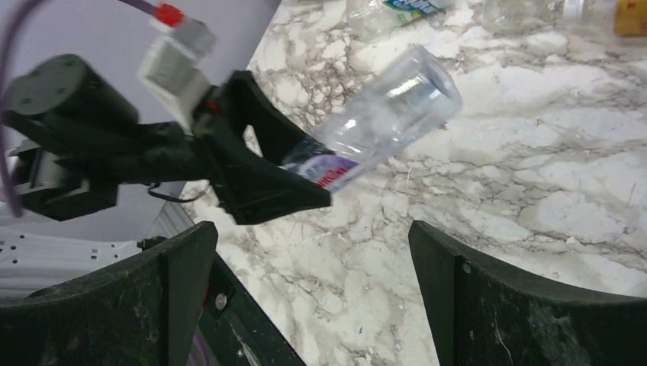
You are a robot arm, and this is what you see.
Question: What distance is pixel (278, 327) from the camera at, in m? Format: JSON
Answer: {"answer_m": 0.51}

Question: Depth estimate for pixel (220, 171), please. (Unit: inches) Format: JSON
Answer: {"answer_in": 10}

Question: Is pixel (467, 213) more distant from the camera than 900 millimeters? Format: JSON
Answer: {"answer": false}

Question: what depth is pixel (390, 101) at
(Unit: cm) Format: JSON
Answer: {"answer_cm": 23}

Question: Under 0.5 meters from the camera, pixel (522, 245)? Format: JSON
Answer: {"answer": true}

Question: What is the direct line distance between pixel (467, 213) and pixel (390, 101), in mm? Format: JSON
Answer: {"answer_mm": 222}

